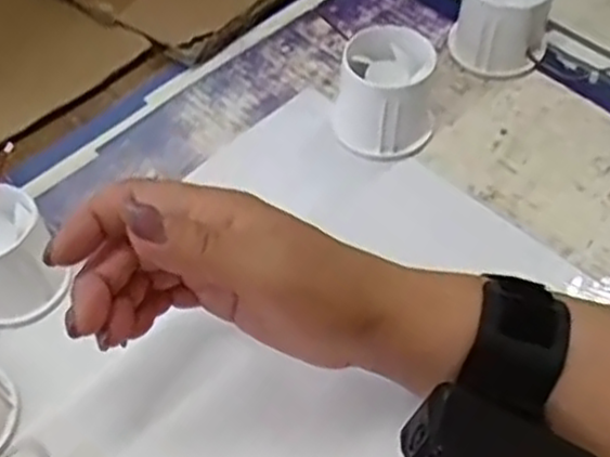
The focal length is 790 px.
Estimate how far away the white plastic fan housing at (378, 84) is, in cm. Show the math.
Edge pixels: (384, 24), (384, 161)
True size ≈ 7.7 cm
Apparent size = 161 − 24 = 137 px
Distance from the camera = focal length × true size / apparent size = 790 × 7.7 / 137 = 44.4 cm
